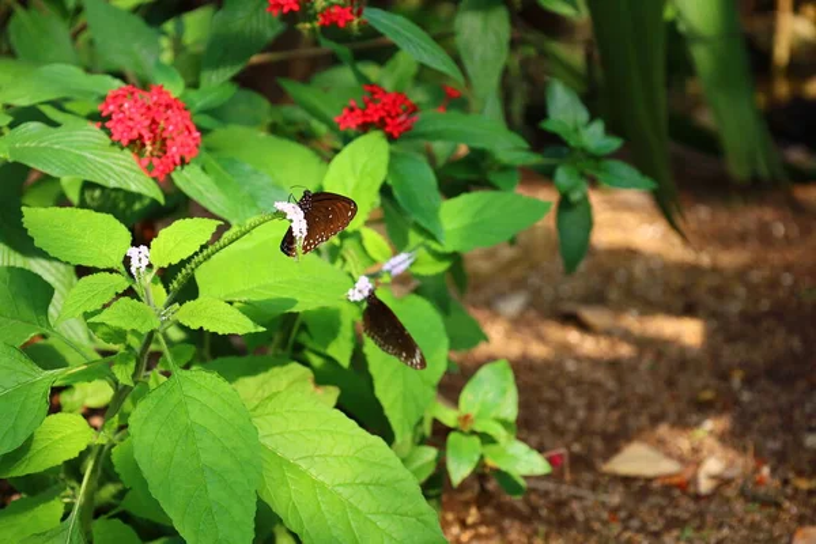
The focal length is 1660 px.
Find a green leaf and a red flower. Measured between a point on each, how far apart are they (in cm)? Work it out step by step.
Green leaf: pixel (271, 275), depth ~ 99.0 cm
Red flower: pixel (151, 128), depth ~ 106.2 cm
Difference in the image plane ~ 12.5 cm
Depth difference = 106.2 - 99.0 = 7.2 cm
Straight-line distance = sqrt(difference in the image plane**2 + depth difference**2) = sqrt(12.5**2 + 7.2**2) = 14.4 cm
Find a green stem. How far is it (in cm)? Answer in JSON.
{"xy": [214, 250], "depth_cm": 89.6}
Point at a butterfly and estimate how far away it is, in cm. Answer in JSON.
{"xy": [391, 333], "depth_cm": 103.4}
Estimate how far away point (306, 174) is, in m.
1.158
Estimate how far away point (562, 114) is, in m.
1.279
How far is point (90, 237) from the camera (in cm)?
95.8
